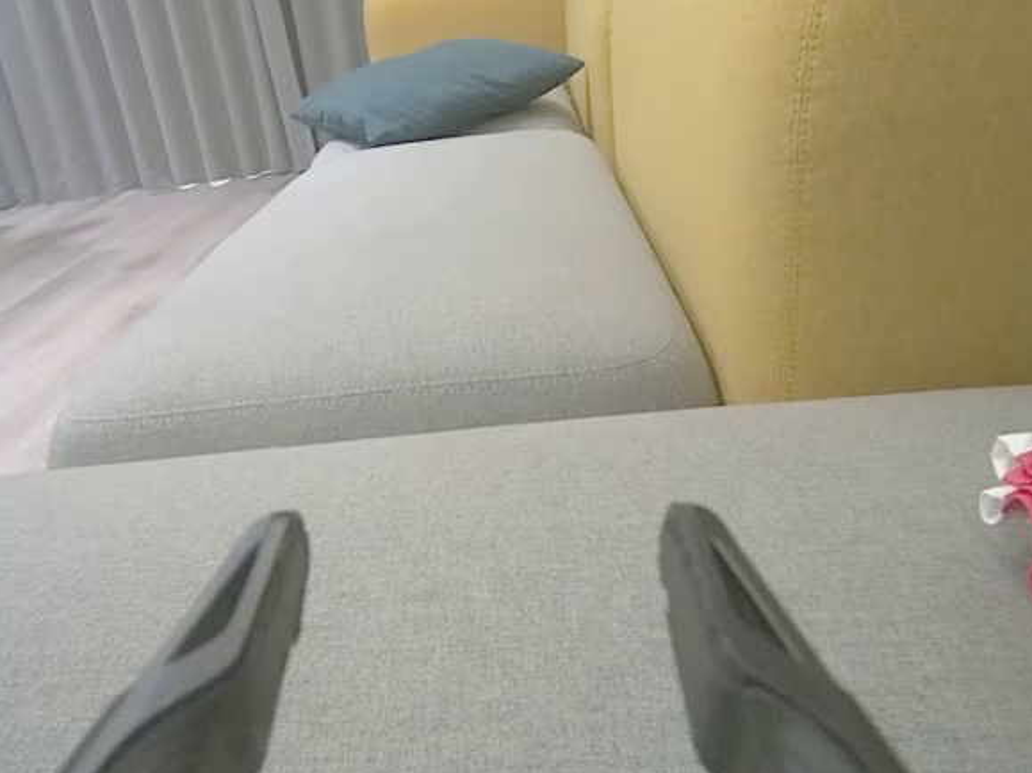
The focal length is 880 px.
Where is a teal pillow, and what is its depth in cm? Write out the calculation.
Pixel: (426, 95)
Opposite edges: (313, 129), (560, 53)
Size in pixels = sqrt((560 - 313)^2 + (129 - 53)^2) = 258 px
True size: about 52.6 cm
Depth = focal length * true size / size in pixels = 880 * 52.6 / 258 = 179.4 cm
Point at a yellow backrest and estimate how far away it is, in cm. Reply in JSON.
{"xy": [941, 45], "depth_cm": 49.8}
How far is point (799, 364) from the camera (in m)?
0.61
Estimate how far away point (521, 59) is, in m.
1.75
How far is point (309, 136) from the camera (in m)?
3.63
